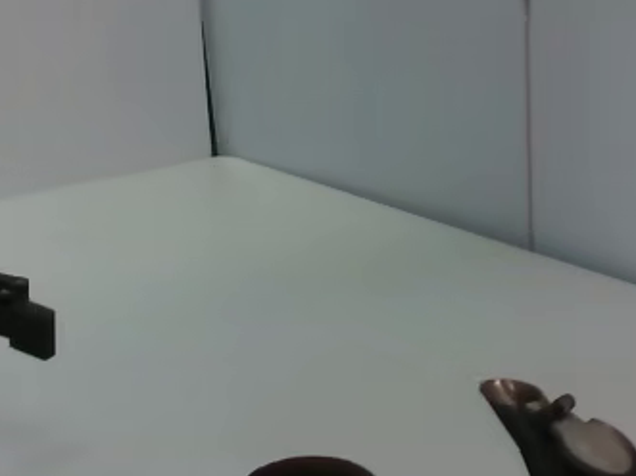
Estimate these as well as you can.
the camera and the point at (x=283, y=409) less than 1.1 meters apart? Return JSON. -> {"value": true}
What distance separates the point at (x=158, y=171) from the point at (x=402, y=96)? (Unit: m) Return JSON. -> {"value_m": 0.28}
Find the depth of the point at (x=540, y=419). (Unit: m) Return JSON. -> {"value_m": 0.36}
